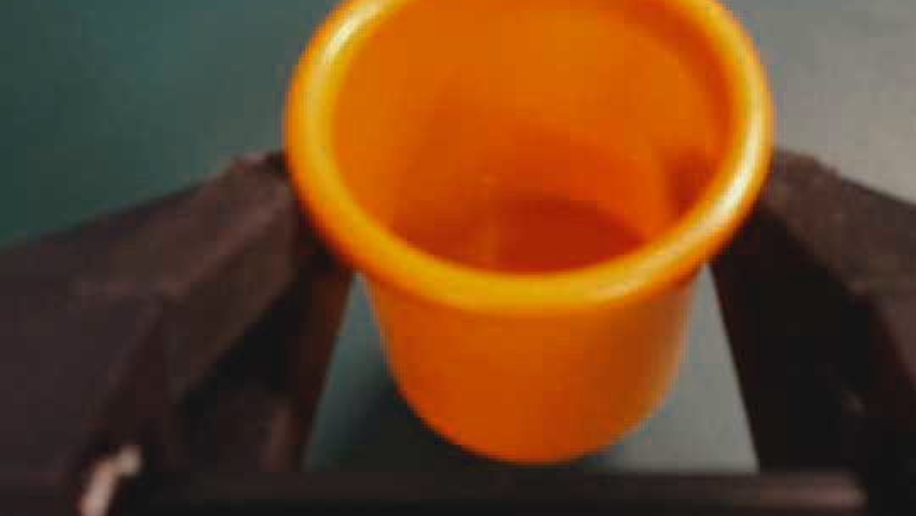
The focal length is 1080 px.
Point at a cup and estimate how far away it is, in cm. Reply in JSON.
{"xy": [530, 117], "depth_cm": 15.7}
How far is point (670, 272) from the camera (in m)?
0.111
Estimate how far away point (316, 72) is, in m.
0.127
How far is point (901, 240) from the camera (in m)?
0.095
